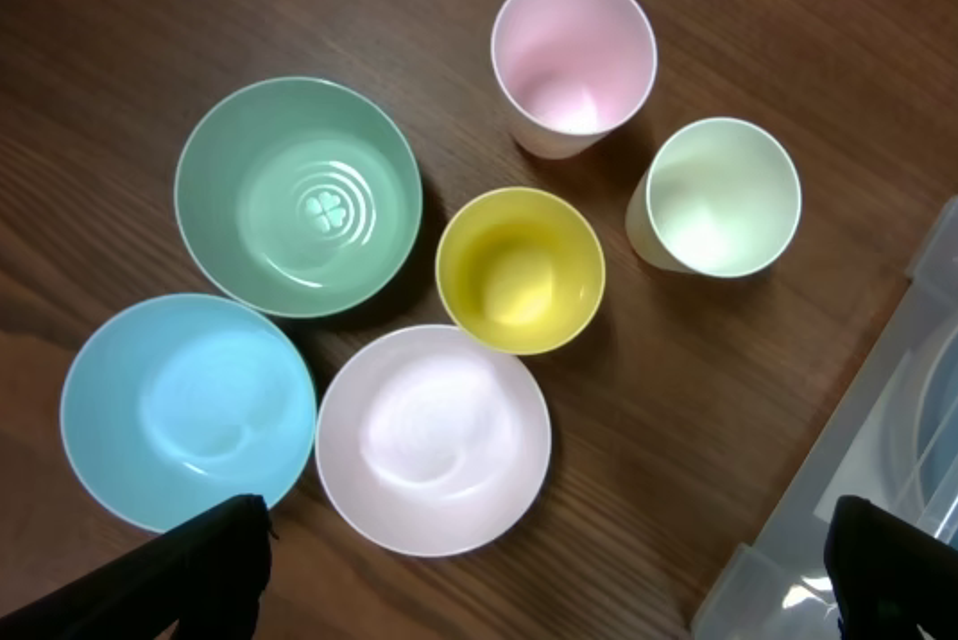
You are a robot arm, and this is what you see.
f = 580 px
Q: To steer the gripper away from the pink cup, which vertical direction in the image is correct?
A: down
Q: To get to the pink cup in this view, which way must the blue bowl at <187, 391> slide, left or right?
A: right
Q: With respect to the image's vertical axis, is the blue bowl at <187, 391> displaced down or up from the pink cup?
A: down
